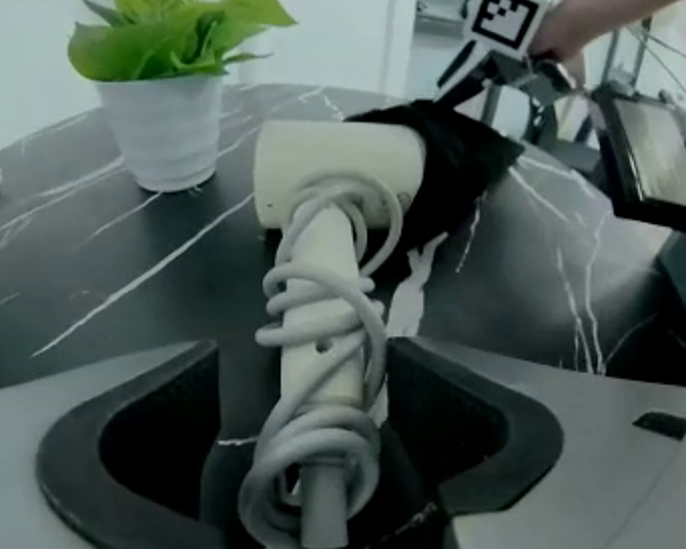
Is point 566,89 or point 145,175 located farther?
point 566,89

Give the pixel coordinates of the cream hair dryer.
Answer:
(333, 185)

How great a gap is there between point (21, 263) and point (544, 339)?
1.103 feet

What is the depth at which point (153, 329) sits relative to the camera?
0.465 feet

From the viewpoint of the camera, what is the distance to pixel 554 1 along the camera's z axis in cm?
19.1

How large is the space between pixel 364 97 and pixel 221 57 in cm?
42.5

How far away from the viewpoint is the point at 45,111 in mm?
352

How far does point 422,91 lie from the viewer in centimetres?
145.5

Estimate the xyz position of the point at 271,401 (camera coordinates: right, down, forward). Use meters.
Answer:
(-0.029, 0.056, 0.130)

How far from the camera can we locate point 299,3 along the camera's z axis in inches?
26.82

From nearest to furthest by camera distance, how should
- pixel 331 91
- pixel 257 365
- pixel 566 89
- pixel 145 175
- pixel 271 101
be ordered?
pixel 257 365 → pixel 145 175 → pixel 566 89 → pixel 271 101 → pixel 331 91

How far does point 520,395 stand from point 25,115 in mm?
672

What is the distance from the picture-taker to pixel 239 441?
11.6 centimetres

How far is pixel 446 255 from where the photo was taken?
0.212m

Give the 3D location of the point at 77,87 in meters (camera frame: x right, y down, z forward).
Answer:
(-0.631, -0.415, 0.461)

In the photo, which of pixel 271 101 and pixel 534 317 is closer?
pixel 534 317

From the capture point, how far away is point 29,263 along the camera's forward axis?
0.478 ft

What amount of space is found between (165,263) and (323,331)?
0.135 meters
